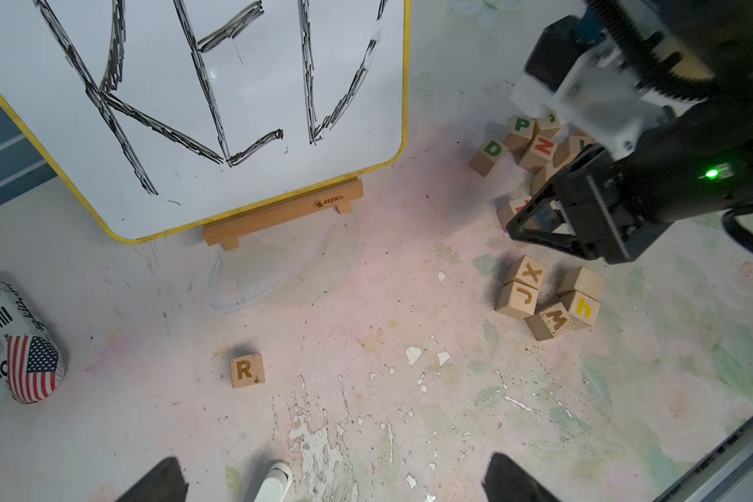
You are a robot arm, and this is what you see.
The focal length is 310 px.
<question>how far left-right is the printed can relative to the hand
Options: right 358 millimetres | left 358 millimetres</question>
<answer>left 358 millimetres</answer>
<question>Before approaching the white clip, how far must I move horizontally and vertically to be lined up?
Options: right 62 millimetres / up 219 millimetres | right 62 millimetres / down 219 millimetres | left 62 millimetres / down 219 millimetres | left 62 millimetres / up 219 millimetres</question>
<answer>left 62 millimetres / down 219 millimetres</answer>
<question>Determine the axial distance between the fingertips and the printed can.
Options: 136 millimetres | 85 millimetres | 218 millimetres</question>
<answer>218 millimetres</answer>
